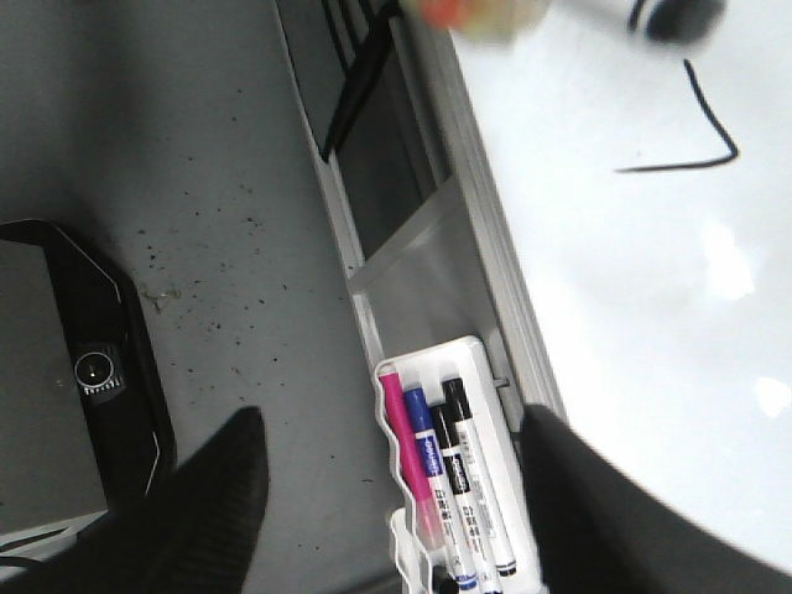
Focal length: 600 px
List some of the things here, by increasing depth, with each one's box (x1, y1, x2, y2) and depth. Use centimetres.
1. blue marker: [405, 387, 478, 592], 42.5 cm
2. pink marker: [379, 365, 443, 549], 42.7 cm
3. black marker: [431, 405, 502, 594], 43.9 cm
4. white plastic tray: [372, 337, 546, 594], 44.9 cm

